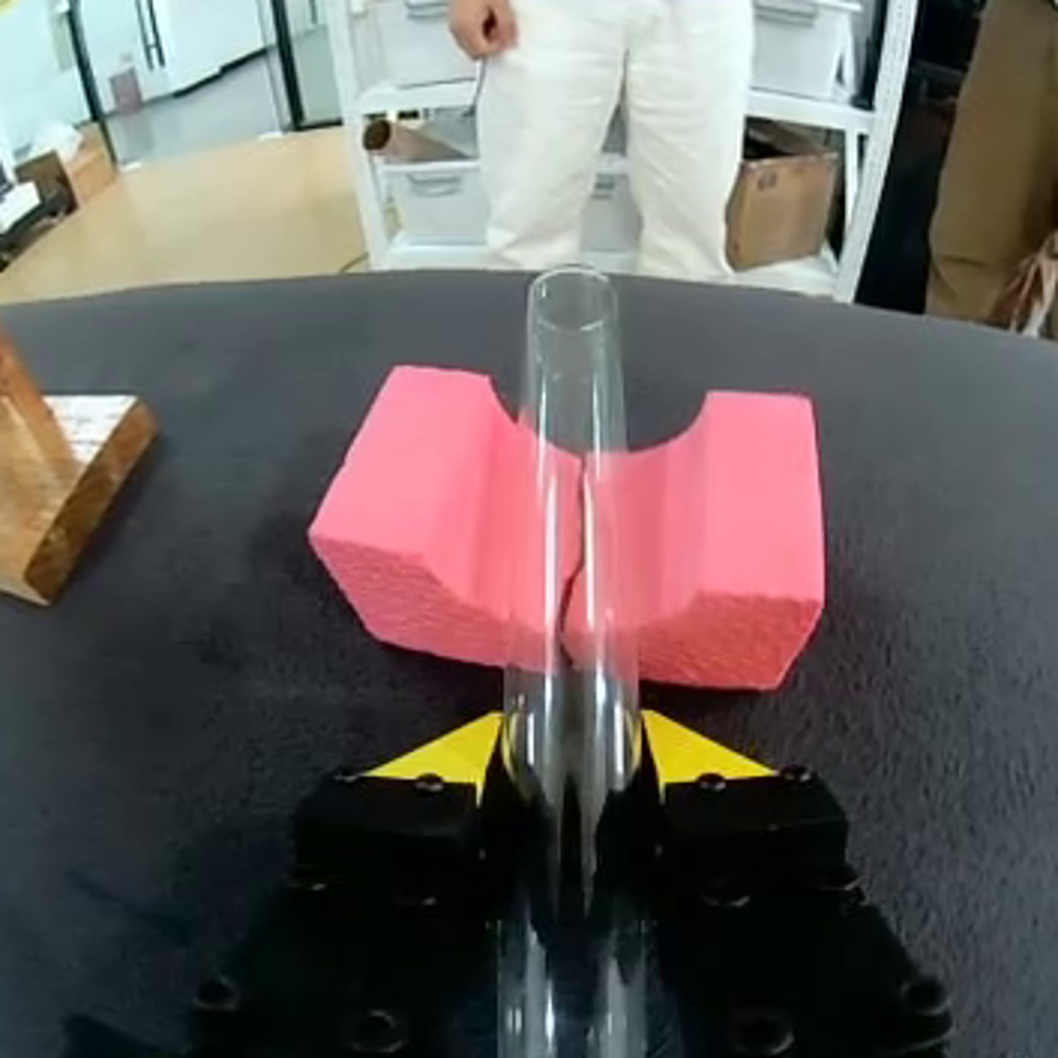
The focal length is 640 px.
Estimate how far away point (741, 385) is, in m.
0.176
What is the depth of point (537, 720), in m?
0.090
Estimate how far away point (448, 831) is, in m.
0.063
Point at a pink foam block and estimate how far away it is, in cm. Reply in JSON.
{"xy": [720, 505], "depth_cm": 9.6}
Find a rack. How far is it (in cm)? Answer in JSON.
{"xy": [858, 121], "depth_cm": 105.2}
